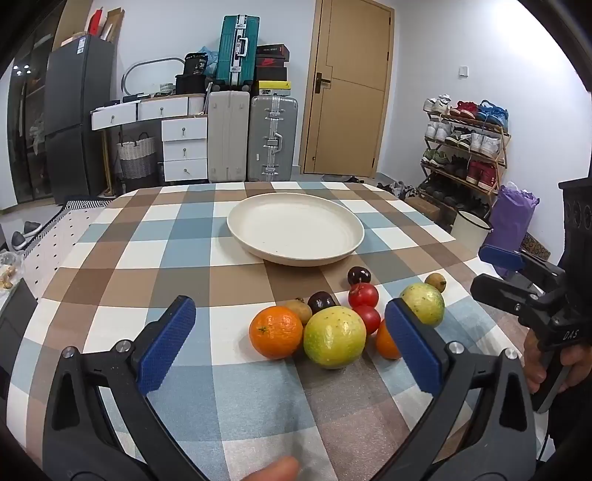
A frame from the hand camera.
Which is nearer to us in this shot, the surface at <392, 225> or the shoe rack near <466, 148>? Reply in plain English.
Of the surface at <392, 225> and the shoe rack near <466, 148>, nearest the camera position is the surface at <392, 225>.
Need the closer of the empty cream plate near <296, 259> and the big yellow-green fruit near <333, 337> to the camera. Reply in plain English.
Of the two, the empty cream plate near <296, 259> and the big yellow-green fruit near <333, 337>, the one nearest the camera is the big yellow-green fruit.
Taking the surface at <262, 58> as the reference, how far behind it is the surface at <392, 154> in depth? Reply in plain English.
The difference in camera distance, the surface at <392, 154> minus the surface at <262, 58>, is 103.9 centimeters.
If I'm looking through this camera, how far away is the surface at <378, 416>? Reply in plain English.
The distance between the lens and the surface at <378, 416> is 13.9 centimeters.
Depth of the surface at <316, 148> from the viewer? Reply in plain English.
The depth at the surface at <316, 148> is 247.0 centimeters.
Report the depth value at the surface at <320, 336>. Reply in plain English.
Along the camera's viewing axis, the surface at <320, 336> is 17.3 centimeters out.
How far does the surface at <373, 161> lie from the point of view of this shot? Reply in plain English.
Seen from the camera, the surface at <373, 161> lies at a depth of 267.9 centimeters.
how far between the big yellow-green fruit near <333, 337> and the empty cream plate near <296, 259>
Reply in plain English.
The straight-line distance between the big yellow-green fruit near <333, 337> and the empty cream plate near <296, 259> is 13.3 centimeters.
